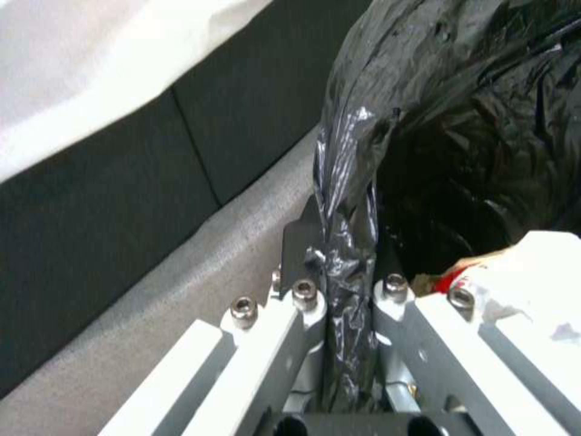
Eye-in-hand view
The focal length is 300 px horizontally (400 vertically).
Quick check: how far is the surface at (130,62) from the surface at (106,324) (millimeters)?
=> 161mm.
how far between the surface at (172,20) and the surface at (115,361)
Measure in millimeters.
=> 210mm.
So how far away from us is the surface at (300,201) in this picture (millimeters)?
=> 278mm.
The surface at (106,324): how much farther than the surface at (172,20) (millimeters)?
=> 87mm.
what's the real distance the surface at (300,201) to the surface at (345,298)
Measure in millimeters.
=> 185mm.
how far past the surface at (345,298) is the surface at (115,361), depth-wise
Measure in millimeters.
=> 147mm.
